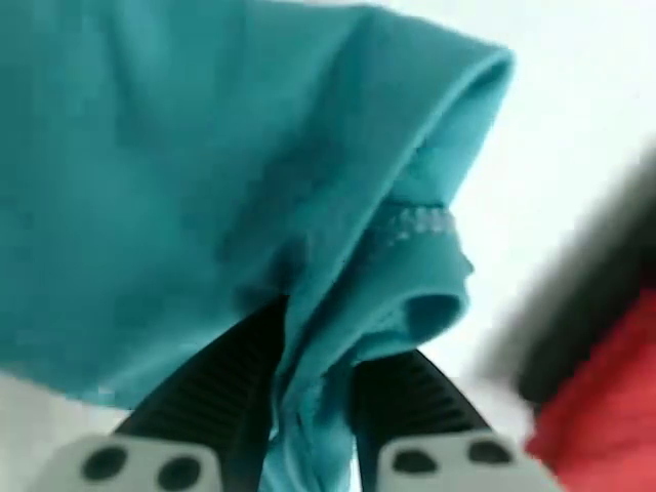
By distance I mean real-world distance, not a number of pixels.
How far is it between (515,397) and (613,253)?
0.072 metres

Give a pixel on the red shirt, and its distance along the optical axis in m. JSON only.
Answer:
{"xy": [605, 409], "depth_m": 0.145}

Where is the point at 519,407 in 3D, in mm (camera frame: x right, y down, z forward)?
(75, 67, 194)

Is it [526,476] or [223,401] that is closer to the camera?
[526,476]

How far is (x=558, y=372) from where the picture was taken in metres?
0.166

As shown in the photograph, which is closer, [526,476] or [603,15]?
[526,476]

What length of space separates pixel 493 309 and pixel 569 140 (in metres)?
0.065

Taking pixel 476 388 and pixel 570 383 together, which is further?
pixel 476 388

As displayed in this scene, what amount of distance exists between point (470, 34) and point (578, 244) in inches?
3.17

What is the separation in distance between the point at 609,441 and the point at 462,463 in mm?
102

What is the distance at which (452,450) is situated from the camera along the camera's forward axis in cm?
7.5

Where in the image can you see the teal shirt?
(185,155)

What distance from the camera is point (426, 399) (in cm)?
9.2

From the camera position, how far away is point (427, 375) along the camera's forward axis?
0.327 ft

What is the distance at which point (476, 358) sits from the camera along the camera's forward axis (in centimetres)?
18.4

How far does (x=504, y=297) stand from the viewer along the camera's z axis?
0.563ft

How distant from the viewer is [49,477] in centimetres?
6.7

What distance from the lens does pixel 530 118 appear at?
142 mm

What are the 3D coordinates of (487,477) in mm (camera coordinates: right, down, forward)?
(22, 35, 70)
